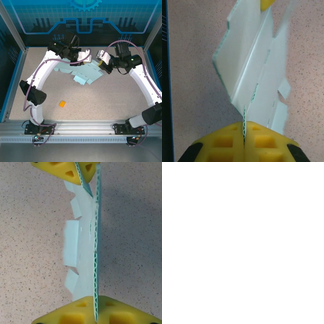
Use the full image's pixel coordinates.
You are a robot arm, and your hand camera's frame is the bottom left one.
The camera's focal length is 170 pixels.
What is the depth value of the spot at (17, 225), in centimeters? I'd say 41.7 centimeters.
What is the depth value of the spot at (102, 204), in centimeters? I'd say 45.8 centimeters.
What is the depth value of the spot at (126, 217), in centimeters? I'd say 44.9 centimeters.
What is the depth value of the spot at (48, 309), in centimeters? I'd say 35.3 centimeters.
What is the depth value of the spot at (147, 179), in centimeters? I'd say 50.6 centimeters.
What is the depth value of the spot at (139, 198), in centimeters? I'd say 47.6 centimeters.
